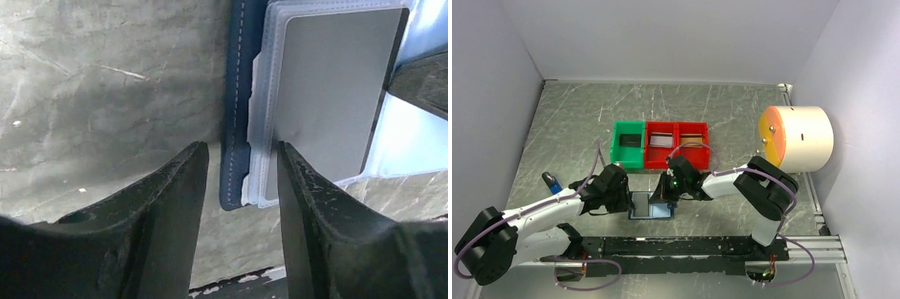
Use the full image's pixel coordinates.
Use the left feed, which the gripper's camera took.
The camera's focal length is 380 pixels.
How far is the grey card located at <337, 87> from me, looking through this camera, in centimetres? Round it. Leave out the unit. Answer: 15
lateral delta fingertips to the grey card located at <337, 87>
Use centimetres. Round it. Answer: 3 to the right
